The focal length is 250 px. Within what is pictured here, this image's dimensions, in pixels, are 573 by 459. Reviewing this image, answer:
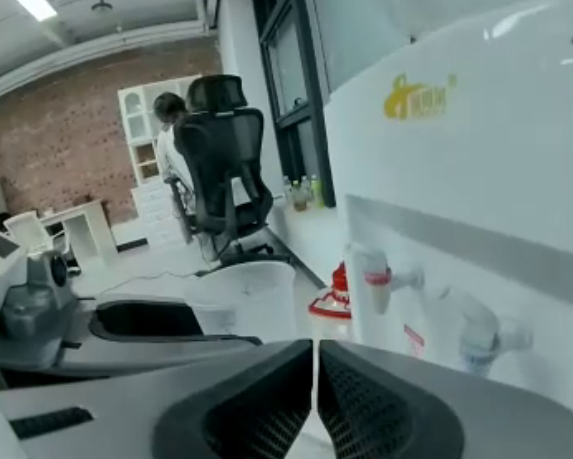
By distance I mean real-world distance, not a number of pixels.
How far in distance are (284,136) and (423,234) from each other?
2.256 meters

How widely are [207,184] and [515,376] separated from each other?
4.638 ft

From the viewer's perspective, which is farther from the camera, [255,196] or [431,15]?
[255,196]

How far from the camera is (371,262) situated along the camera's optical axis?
0.692 feet

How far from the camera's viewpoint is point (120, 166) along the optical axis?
2836mm

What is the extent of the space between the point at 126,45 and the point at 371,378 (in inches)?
145.35

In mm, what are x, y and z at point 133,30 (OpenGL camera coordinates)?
(-1777, 2164, -2178)

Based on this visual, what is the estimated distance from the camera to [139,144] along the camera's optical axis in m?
2.685

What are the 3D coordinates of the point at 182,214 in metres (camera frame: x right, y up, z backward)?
(-0.664, 0.093, -1.578)

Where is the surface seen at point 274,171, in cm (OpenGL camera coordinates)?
(-12.3, 54.6, -233.9)

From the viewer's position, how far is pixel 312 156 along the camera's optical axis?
81.56 inches

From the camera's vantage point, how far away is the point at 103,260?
2.690 m

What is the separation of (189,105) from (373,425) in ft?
4.624

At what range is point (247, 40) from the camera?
1.961 meters

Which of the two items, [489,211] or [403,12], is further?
[403,12]

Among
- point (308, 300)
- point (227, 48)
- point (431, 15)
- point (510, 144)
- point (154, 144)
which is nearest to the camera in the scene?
point (510, 144)

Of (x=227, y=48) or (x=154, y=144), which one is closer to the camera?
(x=227, y=48)

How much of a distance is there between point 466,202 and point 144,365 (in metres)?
0.175

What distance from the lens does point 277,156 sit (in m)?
2.309

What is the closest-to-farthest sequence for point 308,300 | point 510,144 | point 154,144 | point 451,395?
point 451,395, point 510,144, point 308,300, point 154,144

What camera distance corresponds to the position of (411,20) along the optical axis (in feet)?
0.533

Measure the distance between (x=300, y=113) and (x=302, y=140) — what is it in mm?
458

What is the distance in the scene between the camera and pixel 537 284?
3.69 inches
